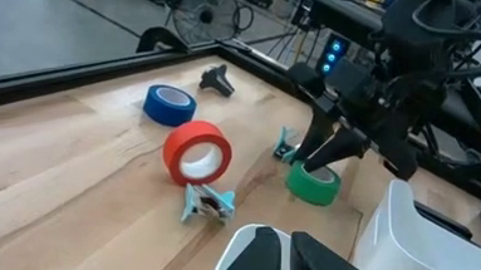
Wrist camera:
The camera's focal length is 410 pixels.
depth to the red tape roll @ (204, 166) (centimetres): 40.9
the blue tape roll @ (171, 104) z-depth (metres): 0.472
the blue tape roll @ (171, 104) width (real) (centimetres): 5.6
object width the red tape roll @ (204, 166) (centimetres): 5.7
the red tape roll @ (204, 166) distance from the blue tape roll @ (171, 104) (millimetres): 106
